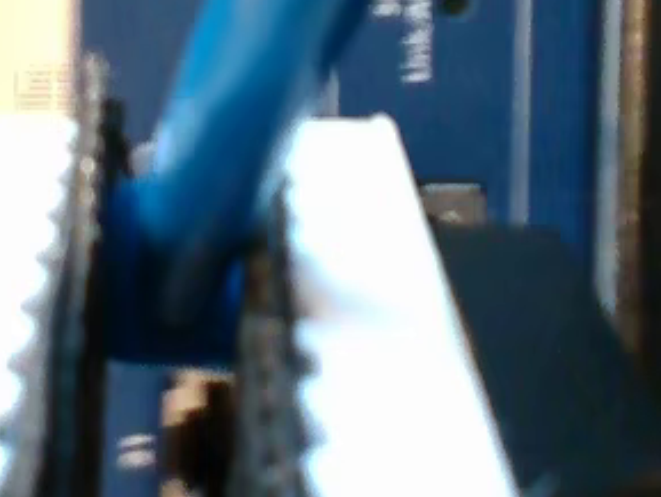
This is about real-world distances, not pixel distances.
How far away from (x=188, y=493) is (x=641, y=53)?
0.168 ft

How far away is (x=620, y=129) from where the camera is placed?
0.360ft

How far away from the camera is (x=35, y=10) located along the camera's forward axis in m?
2.088

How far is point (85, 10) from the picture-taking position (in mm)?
115

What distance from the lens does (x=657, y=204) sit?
0.350 ft

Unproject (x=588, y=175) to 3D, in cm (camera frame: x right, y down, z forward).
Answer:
(2.1, -0.6, 11.5)

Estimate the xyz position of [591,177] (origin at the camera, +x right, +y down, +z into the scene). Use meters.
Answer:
(0.021, -0.006, 0.115)

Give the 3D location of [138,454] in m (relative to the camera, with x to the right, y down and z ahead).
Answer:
(-0.016, 0.017, 0.118)

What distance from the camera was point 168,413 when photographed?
11.7cm

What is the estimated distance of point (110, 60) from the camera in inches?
4.52

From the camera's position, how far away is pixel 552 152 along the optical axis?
0.379 ft

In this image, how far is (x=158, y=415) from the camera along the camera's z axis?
0.118m

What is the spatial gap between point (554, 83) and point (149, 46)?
33 mm

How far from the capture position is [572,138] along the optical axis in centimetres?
11.5
